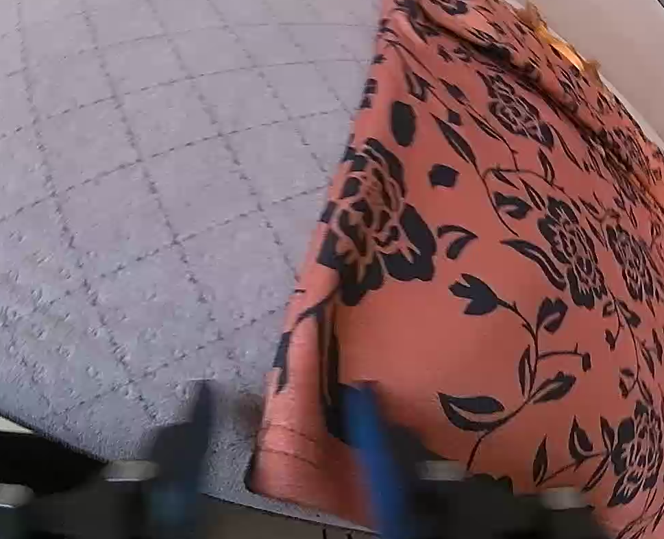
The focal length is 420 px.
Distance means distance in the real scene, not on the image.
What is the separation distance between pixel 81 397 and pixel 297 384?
63mm

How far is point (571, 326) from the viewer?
19.4cm

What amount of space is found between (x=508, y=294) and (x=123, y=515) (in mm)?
169

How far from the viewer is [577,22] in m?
0.562

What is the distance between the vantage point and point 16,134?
123 mm

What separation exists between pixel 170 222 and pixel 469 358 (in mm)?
120

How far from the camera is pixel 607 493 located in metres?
0.171

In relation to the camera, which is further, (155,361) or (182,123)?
(182,123)

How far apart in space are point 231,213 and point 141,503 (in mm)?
104

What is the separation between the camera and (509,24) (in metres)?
0.352

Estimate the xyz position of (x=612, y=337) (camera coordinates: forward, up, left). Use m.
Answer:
(0.213, -0.038, -0.171)

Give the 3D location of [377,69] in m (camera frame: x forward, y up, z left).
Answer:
(0.210, 0.107, -0.027)

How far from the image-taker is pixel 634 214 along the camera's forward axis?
326mm

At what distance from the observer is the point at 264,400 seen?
12.1cm

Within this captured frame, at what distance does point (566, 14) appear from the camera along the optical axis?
0.556 metres

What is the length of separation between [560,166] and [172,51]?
0.858 ft

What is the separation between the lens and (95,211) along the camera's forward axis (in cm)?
12.5

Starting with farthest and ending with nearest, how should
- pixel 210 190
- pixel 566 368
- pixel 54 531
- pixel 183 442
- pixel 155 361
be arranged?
pixel 566 368
pixel 210 190
pixel 155 361
pixel 183 442
pixel 54 531

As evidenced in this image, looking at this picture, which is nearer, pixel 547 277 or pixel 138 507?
pixel 138 507

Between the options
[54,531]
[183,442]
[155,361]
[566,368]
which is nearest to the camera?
[54,531]

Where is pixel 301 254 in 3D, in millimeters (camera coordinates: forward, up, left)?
(152, 5, 11)

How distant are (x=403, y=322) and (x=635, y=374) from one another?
0.186 metres
